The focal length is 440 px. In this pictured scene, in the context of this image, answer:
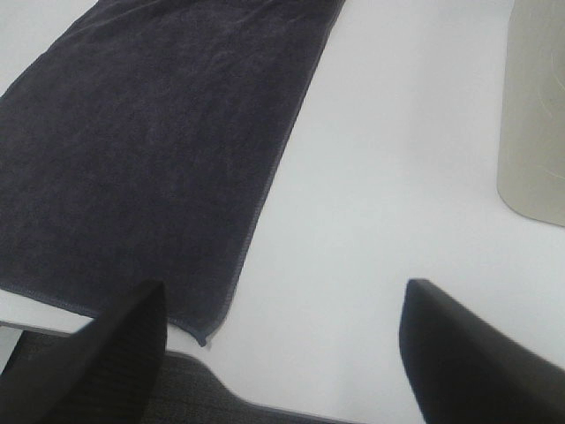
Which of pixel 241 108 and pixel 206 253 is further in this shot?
pixel 241 108

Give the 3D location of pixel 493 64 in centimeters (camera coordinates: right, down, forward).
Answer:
(23.6, -14.8, 49.9)

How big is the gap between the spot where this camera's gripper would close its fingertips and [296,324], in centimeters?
22.7

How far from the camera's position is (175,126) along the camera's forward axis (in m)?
0.455

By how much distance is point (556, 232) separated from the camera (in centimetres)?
37.7

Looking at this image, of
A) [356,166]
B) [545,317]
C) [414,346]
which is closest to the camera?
[414,346]

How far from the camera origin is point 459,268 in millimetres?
360

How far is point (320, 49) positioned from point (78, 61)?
0.280 metres

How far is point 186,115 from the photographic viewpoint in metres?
0.463

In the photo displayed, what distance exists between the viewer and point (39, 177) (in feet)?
1.385

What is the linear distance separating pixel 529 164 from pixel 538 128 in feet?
0.118

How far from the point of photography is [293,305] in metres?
0.346

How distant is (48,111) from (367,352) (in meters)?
0.398

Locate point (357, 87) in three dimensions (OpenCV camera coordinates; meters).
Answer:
(0.082, -0.120, 0.484)

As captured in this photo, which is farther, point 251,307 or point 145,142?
point 145,142

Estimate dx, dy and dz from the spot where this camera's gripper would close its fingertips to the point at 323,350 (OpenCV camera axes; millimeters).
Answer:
(30, 82, 206)

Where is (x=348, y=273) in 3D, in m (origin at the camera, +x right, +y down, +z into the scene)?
(0.053, 0.062, 0.360)

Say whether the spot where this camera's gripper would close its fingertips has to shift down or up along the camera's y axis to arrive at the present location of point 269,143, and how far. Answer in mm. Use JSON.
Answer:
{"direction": "up", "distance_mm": 84}

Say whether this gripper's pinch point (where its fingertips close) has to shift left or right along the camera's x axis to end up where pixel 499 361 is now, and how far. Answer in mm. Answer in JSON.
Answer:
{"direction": "right", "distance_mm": 38}

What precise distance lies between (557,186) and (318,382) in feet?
0.759

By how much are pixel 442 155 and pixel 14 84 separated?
0.465m

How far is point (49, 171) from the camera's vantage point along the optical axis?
0.426m

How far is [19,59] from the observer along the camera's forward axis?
521mm

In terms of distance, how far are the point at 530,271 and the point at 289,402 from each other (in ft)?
0.710

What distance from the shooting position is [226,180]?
415 mm

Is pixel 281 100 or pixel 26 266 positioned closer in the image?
pixel 26 266

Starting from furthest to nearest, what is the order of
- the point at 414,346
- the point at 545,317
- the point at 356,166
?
the point at 356,166, the point at 545,317, the point at 414,346
